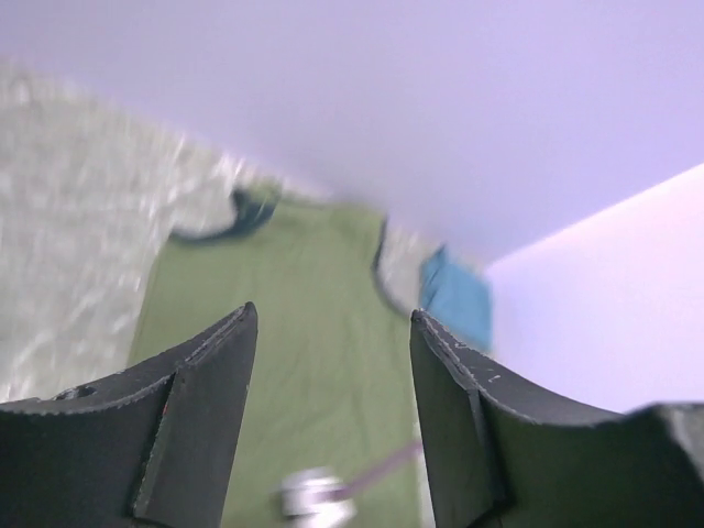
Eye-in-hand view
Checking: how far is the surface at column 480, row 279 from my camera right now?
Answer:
1039 millimetres or so.
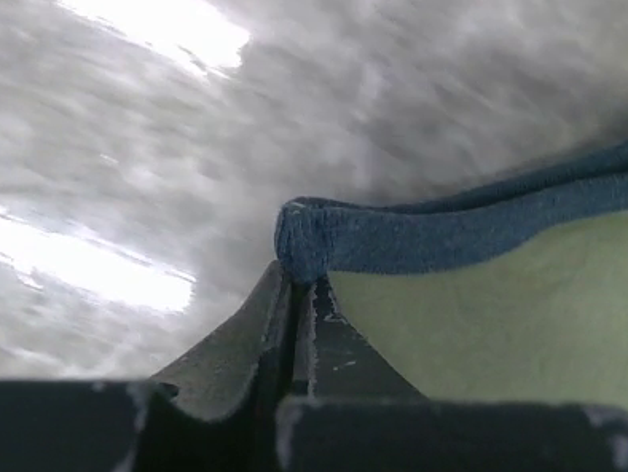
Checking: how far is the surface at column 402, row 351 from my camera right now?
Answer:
198 millimetres or so.
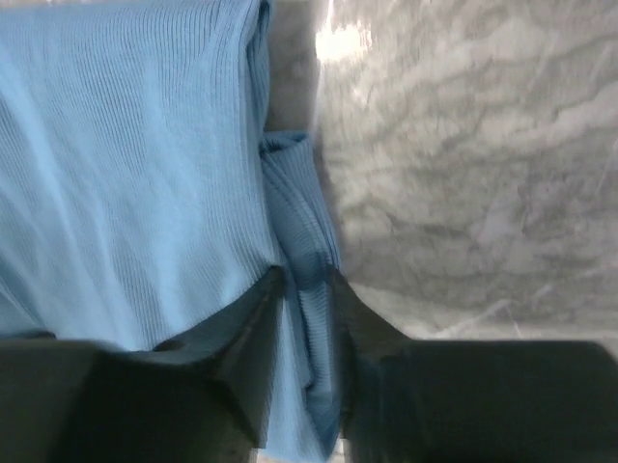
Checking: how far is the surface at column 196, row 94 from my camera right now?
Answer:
122 millimetres or so.
